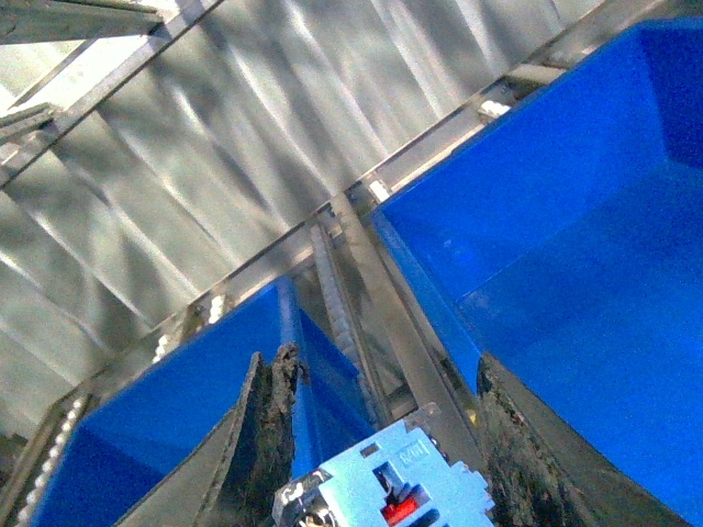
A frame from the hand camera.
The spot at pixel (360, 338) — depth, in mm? 702 millimetres from the camera.
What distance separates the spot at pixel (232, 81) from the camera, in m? 1.071 metres from the camera.
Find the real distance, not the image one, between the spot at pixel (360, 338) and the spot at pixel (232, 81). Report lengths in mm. Estimated: 747 millimetres.
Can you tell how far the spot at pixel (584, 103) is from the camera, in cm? The spot at pixel (584, 103) sits about 51.9 centimetres away.
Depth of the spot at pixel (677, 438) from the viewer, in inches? Approximately 13.6 inches.
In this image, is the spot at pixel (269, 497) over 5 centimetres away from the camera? yes
